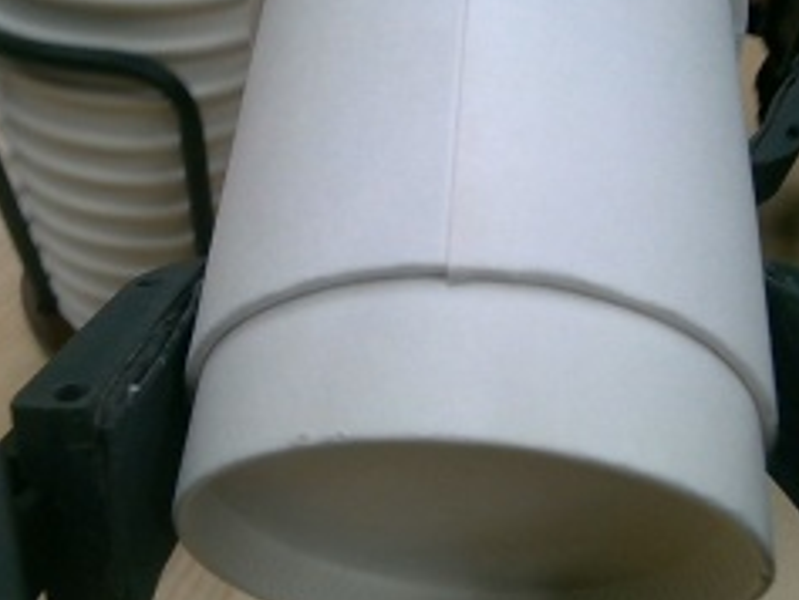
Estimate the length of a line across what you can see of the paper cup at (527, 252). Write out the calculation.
Real size ≈ 5.7 cm
Edge pixels: (214, 252), (756, 252)
Apparent size = 756 − 214 = 542 px
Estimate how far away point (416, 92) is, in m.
0.07
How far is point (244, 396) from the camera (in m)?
0.07
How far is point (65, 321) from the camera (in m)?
0.26
